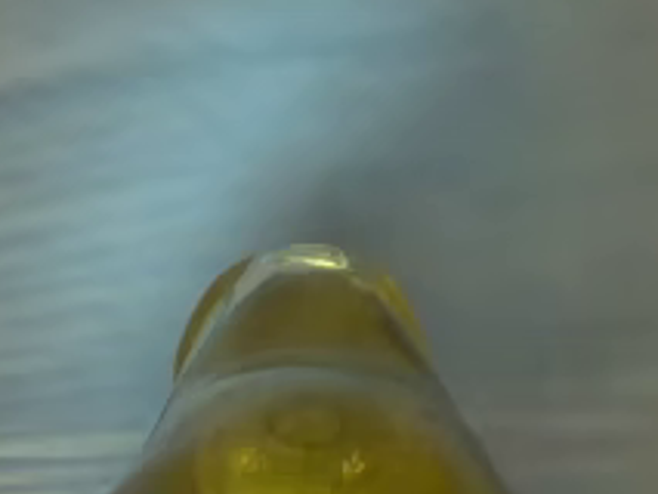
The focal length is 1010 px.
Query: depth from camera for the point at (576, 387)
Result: 31.7 cm
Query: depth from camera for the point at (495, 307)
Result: 31.5 cm
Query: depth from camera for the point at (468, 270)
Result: 31.4 cm
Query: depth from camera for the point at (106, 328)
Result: 31.2 cm
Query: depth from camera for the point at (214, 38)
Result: 30.6 cm
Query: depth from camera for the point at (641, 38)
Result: 31.0 cm
